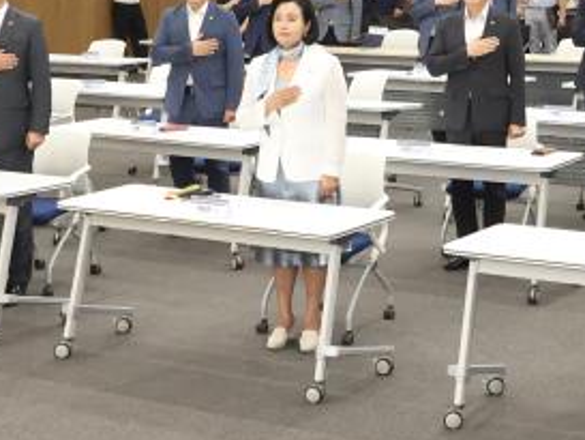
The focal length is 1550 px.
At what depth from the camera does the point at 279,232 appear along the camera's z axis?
211 inches

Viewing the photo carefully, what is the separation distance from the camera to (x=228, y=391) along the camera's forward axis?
5.70 m

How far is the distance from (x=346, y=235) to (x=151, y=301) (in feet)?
6.70

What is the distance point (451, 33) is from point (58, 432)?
10.4 ft

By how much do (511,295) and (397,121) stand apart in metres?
3.27

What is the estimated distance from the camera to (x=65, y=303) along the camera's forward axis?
6813 mm

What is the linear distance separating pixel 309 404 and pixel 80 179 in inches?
98.3

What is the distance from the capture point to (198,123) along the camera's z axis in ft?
28.7

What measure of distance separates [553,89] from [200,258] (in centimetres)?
440

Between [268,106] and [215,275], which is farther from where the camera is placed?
[215,275]

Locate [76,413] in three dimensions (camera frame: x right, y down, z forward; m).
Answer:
(-0.73, 0.66, 5.49)

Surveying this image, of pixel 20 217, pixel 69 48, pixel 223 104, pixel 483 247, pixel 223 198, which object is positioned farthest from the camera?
pixel 69 48

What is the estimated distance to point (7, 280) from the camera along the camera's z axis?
270 inches

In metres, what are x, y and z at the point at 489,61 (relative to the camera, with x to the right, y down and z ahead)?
(0.95, -0.77, 7.48)

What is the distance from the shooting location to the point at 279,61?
20.0 ft

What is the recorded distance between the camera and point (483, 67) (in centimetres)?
749

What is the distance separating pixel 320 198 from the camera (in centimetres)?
611

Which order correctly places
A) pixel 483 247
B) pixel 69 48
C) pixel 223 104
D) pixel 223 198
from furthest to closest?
pixel 69 48
pixel 223 104
pixel 223 198
pixel 483 247

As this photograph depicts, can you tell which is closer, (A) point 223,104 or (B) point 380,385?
(B) point 380,385

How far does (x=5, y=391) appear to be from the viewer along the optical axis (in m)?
5.79

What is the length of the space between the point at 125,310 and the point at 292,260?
964mm

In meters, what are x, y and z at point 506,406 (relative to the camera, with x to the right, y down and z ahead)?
(0.74, 0.65, 5.36)

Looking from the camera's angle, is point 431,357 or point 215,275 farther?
point 215,275
